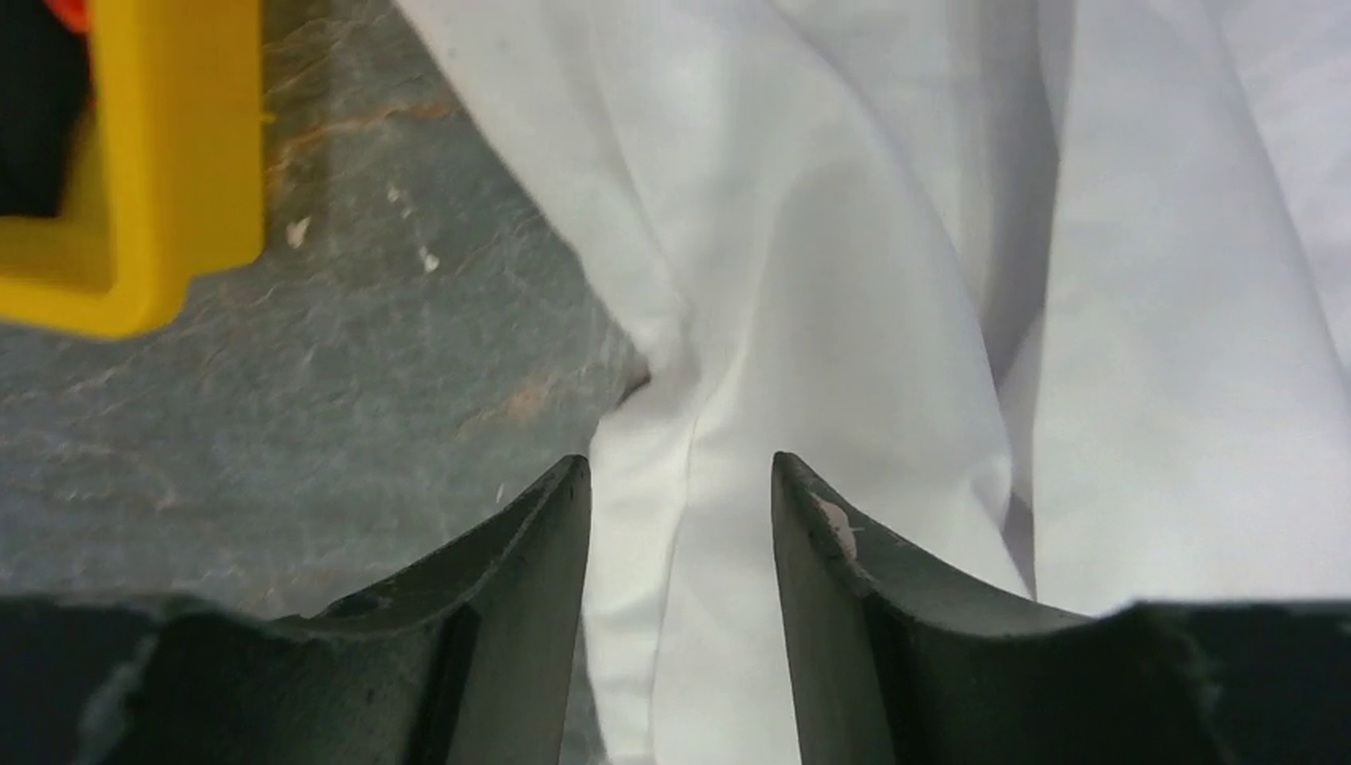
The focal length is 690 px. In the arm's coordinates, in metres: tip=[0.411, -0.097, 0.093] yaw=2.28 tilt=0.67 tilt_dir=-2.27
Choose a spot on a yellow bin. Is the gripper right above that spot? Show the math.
Yellow bin: at (156, 223)
Spot straight below the gripper: (708, 391)
Error right in the image ≈ -0.137 m
Error up in the image ≈ 0.053 m
Image right, in the arm's axes = (cos(yaw), sin(yaw)) = (cos(2.28), sin(2.28)) = (-0.651, 0.759)
Image up, in the arm's axes = (-sin(yaw), cos(yaw)) = (-0.759, -0.651)
Move = error right × image right + error up × image up = -0.137 × (-0.651, 0.759) + 0.053 × (-0.759, -0.651) = (0.049, -0.138) m
New position = tip + move = (0.411, -0.097) + (0.049, -0.138) = (0.460, -0.235) m
Length of the move = √(0.049² + (-0.138)²) = 0.146 m
Lined up (within 0.02 m)? 0.146 ≥ 0.02, so no
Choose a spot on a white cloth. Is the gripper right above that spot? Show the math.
White cloth: at (955, 223)
Spot straight below the gripper: (708, 391)
Error right in the image ≈ 0.074 m
Error up in the image ≈ 0.052 m
Image right, in the arm's axes = (cos(yaw), sin(yaw)) = (cos(2.28), sin(2.28)) = (-0.651, 0.759)
Image up, in the arm's axes = (-sin(yaw), cos(yaw)) = (-0.759, -0.651)
Move = error right × image right + error up × image up = 0.074 × (-0.651, 0.759) + 0.052 × (-0.759, -0.651) = (-0.088, 0.022) m
New position = tip + move = (0.411, -0.097) + (-0.088, 0.022) = (0.323, -0.075) m
Length of the move = √((-0.088)² + 0.022²) = 0.091 m
Lined up (within 0.02 m)? 0.091 ≥ 0.02, so no
